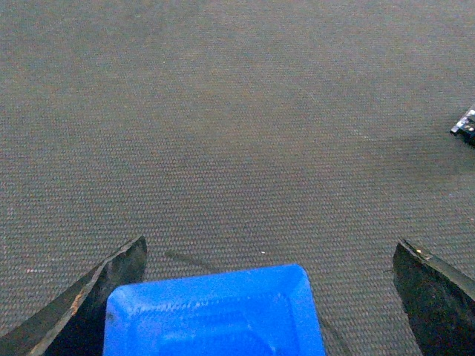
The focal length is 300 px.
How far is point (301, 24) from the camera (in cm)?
24.6
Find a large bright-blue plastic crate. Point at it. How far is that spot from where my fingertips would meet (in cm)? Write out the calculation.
Where the fingertips would meet: pixel (270, 253), depth ~ 10.0 cm
Large bright-blue plastic crate: pixel (254, 311), depth ~ 6.2 cm
Forward = object depth - fingertip depth = 6.2 - 10.0 = -3.8 cm
Right of the fingertips ~ -0.7 cm
Down from the fingertips ~ 0.4 cm
Straight-line distance = sqrt(forward**2 + right**2 + down**2) = sqrt((-3.8)**2 + (-0.7)**2 + 0.4**2) = 3.9 cm
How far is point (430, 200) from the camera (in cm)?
15.8
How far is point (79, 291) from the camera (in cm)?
7.3
